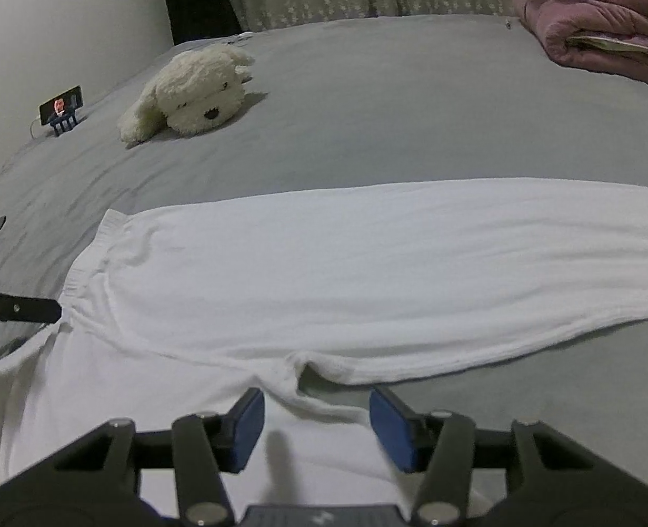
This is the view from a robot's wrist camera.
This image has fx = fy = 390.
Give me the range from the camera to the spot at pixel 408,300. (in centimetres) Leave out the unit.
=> 21.5
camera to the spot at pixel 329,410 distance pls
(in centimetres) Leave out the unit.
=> 16.9
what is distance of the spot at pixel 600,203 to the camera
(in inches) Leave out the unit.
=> 9.8
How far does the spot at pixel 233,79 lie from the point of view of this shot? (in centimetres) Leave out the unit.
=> 52.3
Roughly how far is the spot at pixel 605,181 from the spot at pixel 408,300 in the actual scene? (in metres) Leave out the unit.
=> 0.229
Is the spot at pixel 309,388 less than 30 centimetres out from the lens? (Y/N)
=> Y
